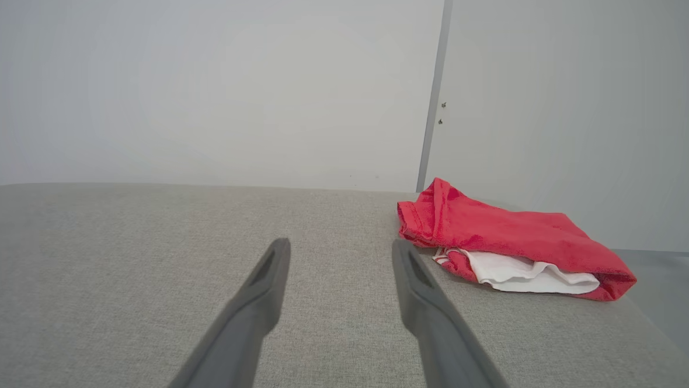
<question>Camera distance of the surface at <247, 227> (millimeters)?</question>
<answer>362</answer>
<question>What's the range from the camera to the surface at <143, 115> (millimeters)?</question>
<answer>639</answer>
<question>What's the as-the-crow-flies distance from the surface at <292, 346> to the white sleeve located at <519, 275> (millimeters)?</question>
<answer>234</answer>
<question>What's the spatial distance between the surface at <143, 115> and the surface at <186, 175> (millimeters)?</question>
<answer>164</answer>
<question>Which sits closer to the camera, the white sleeve located at <519, 275> or the surface at <292, 346>, in this frame?</question>
<answer>surface at <292, 346></answer>
<question>So how far away from us is the surface at <625, 167> in this picture (millimeters)?</question>
<answer>800</answer>
